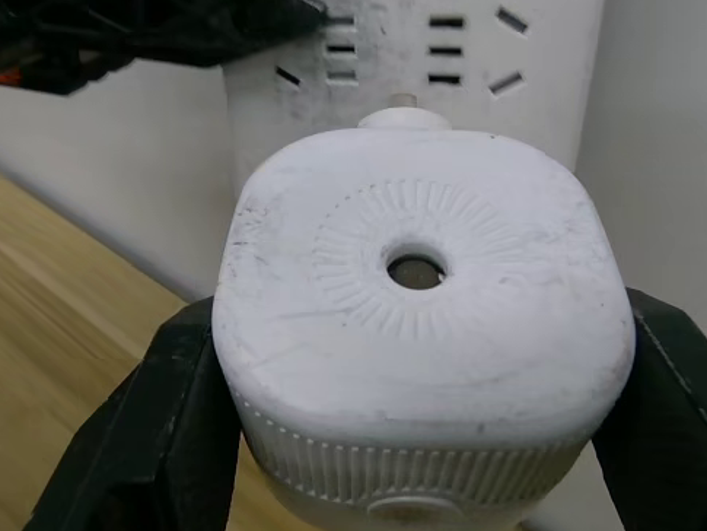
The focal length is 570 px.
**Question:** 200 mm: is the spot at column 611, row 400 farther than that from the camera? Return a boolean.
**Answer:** False

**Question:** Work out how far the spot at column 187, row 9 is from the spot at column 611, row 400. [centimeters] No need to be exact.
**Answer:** I'd say 12 cm.

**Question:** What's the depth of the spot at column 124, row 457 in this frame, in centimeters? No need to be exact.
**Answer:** The camera is 6 cm from the spot at column 124, row 457.

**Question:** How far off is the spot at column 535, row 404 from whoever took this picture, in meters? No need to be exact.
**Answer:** About 0.07 m from the camera.

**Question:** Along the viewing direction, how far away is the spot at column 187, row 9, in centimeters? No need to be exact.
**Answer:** Its depth is about 13 cm.

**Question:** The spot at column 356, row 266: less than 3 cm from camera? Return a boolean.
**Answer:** False

